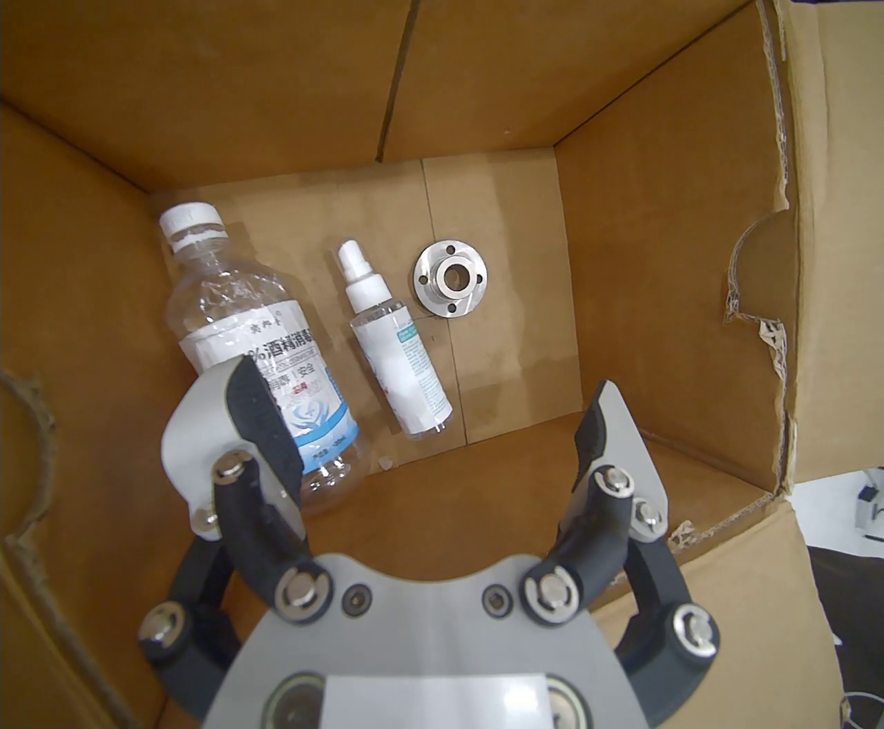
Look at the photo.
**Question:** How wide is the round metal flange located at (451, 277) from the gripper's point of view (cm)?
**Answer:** 5.7

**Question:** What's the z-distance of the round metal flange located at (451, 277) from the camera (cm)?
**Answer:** 25.2

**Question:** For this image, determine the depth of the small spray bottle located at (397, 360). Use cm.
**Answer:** 21.4

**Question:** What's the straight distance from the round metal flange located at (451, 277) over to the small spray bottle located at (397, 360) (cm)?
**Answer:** 8.3

